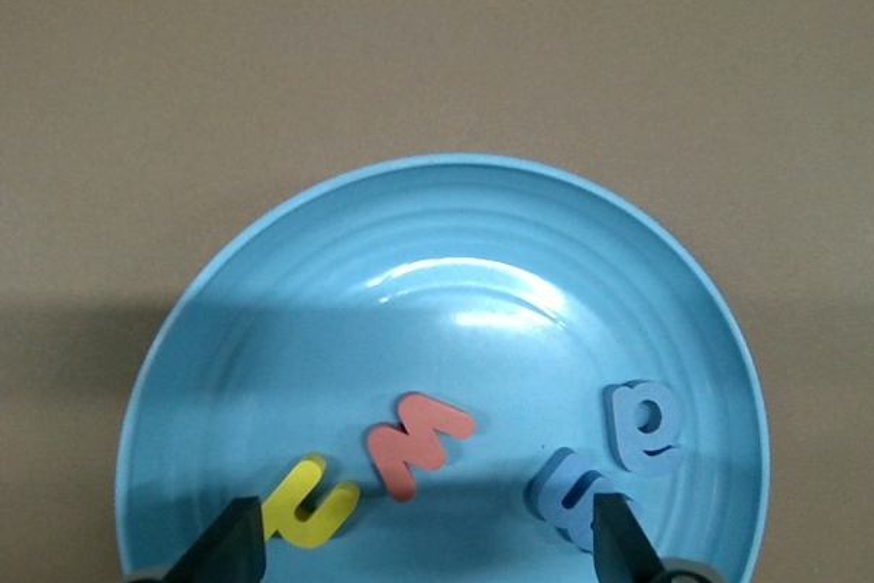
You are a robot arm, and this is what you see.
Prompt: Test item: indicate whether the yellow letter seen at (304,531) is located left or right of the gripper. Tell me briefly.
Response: Pretty sure it's left.

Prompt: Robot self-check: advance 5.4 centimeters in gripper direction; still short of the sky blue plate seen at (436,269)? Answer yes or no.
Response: no

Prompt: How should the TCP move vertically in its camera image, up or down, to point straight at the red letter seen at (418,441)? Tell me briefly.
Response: In the picture, up.

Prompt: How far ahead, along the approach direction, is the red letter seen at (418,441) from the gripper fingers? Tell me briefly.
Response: 1.6 centimeters along the approach axis.

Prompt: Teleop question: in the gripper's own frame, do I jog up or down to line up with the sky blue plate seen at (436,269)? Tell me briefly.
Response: The gripper should go up.

